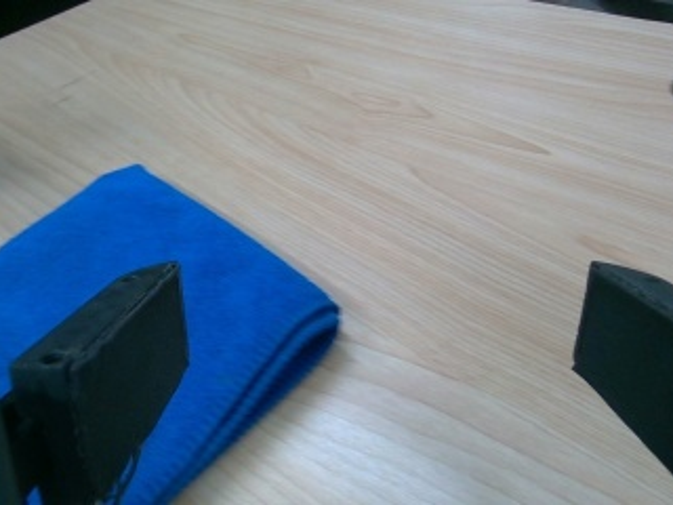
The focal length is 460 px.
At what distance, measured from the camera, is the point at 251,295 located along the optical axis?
173 mm

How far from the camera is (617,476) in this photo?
0.142m

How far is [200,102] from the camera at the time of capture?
1.047ft

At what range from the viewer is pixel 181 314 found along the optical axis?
0.092 m

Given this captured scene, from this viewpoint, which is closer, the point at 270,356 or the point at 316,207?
the point at 270,356

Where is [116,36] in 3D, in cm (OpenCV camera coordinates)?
(-19.8, -19.4, 41.1)

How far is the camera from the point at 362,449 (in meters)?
0.156

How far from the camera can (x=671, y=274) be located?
0.618 feet

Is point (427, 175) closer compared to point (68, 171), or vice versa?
point (427, 175)

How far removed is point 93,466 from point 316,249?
0.525ft

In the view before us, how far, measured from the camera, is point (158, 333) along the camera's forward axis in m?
0.083

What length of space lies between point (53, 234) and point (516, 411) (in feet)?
0.694

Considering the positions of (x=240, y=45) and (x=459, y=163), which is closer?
(x=459, y=163)

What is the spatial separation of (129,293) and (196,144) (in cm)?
22.6

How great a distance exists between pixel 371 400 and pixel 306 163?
0.145m

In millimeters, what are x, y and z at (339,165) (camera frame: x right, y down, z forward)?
(2, -49, 258)

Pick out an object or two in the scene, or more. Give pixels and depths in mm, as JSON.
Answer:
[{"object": "cloth", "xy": [89, 276], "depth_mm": 199}]

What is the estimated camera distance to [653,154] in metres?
0.238
